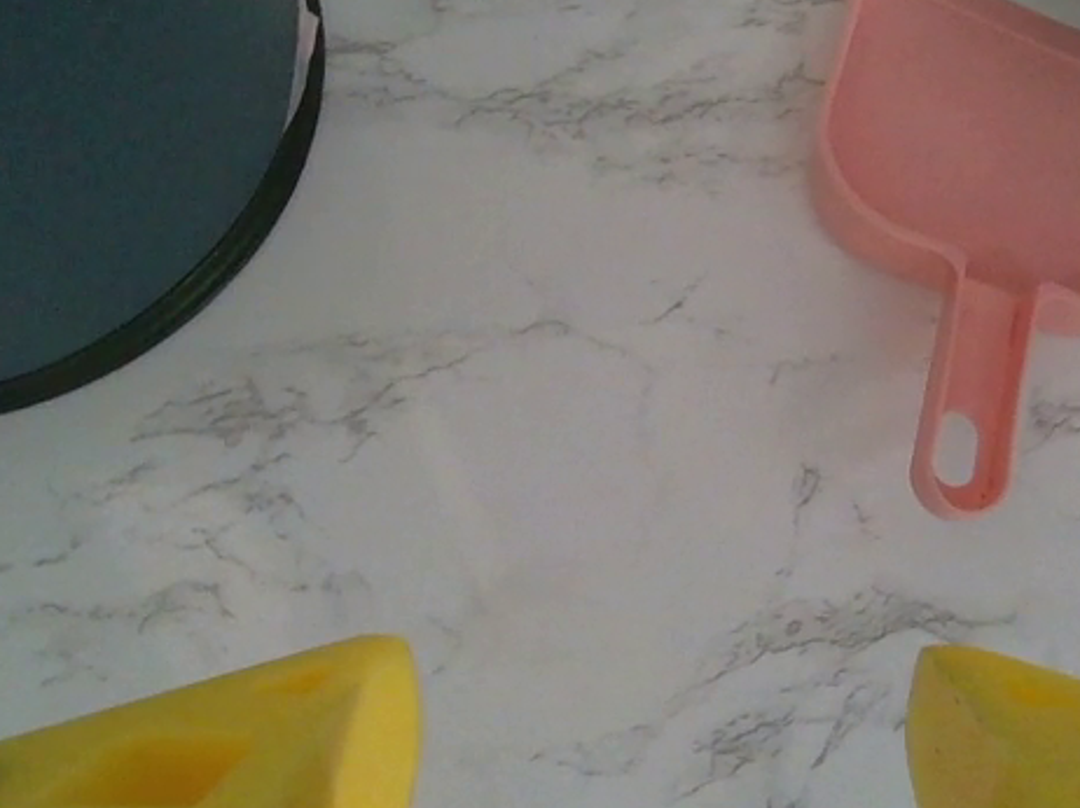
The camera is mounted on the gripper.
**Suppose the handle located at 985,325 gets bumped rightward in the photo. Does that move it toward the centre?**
no

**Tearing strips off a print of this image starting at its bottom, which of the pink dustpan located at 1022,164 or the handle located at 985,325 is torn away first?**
the handle

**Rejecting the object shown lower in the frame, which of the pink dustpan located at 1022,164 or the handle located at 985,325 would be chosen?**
the pink dustpan

